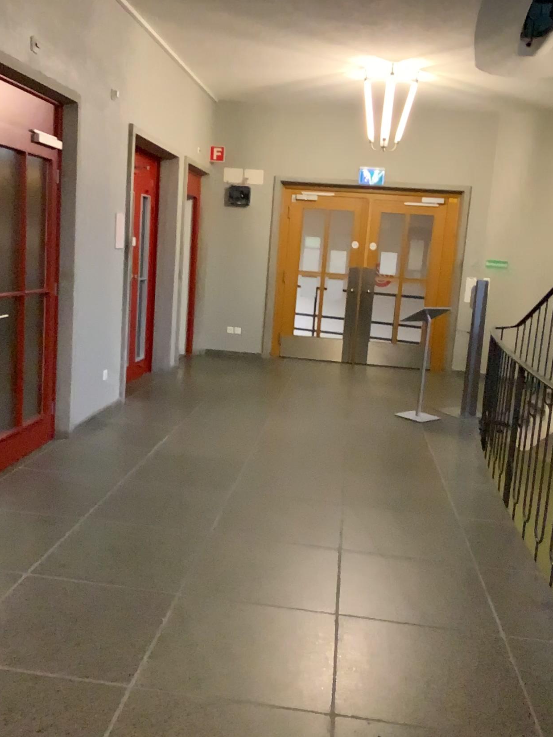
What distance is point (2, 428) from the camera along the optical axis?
439 cm

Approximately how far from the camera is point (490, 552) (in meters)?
3.78

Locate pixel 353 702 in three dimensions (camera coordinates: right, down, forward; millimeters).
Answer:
(260, 1128, 2458)

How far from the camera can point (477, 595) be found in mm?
3282

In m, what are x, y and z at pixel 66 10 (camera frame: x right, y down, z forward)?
(-1.40, -2.39, 4.71)

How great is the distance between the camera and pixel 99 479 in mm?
4417

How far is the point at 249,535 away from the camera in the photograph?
12.3ft

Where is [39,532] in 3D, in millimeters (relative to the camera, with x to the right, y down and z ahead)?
(-1182, 815, 3596)

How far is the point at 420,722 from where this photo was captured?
239cm

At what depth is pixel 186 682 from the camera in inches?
98.2

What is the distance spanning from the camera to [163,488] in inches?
170

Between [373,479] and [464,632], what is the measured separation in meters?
1.89

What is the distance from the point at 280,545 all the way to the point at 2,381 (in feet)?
6.52

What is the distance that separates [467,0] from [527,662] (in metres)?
4.19

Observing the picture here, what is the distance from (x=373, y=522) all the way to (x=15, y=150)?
9.93ft

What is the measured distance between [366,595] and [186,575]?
31.9 inches

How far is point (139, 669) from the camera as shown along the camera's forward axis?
8.32ft

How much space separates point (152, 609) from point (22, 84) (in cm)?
317
